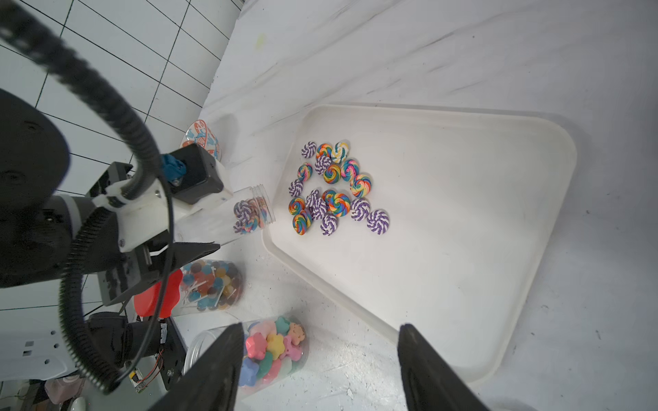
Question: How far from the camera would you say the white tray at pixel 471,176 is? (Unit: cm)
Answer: approximately 22.1 cm

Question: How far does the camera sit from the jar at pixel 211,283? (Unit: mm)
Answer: approximately 338 mm

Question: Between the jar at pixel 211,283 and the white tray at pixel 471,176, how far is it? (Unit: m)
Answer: approximately 0.353 m

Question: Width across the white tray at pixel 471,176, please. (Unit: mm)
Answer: approximately 317 mm

